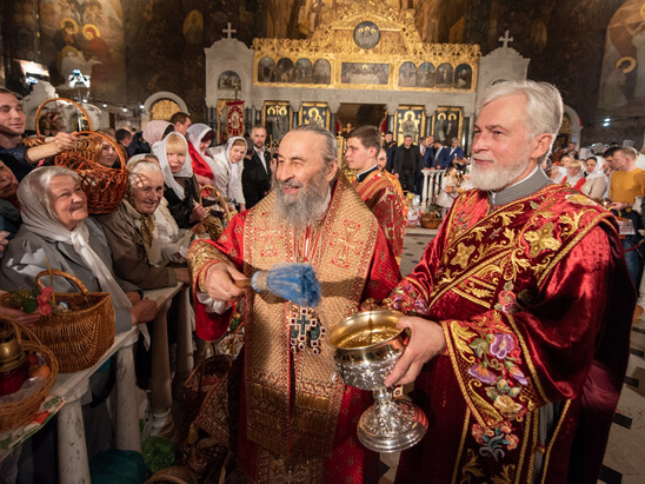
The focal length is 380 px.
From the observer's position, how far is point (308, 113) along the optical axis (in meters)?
18.2

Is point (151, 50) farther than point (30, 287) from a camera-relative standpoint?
Yes

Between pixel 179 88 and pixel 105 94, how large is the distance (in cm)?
363

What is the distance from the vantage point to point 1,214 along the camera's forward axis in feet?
8.15

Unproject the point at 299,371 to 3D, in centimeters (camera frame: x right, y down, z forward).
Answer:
(-12, 66, 196)

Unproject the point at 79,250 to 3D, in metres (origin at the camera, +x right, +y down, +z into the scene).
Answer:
(-1.44, 0.05, 2.22)

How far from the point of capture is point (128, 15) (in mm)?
19314

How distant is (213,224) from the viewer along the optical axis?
381 centimetres

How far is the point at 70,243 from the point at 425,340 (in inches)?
80.7

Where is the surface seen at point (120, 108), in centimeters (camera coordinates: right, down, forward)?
(-1029, -677, 1919)

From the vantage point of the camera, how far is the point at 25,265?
1.96 metres

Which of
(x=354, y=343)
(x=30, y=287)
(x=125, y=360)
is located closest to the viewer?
(x=354, y=343)

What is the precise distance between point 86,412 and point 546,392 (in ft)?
8.28

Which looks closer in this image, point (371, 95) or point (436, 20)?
point (371, 95)

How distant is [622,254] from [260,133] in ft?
23.6

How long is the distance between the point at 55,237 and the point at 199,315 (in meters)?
0.93

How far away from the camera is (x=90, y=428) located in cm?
240

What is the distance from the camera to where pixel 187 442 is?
2.38 meters

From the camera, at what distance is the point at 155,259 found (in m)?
3.38

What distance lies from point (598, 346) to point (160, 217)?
346cm

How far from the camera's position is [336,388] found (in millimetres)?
1940

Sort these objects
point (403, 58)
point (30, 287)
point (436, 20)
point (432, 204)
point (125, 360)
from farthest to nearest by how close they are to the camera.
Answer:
point (436, 20)
point (403, 58)
point (432, 204)
point (125, 360)
point (30, 287)

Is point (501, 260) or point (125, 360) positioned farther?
point (125, 360)
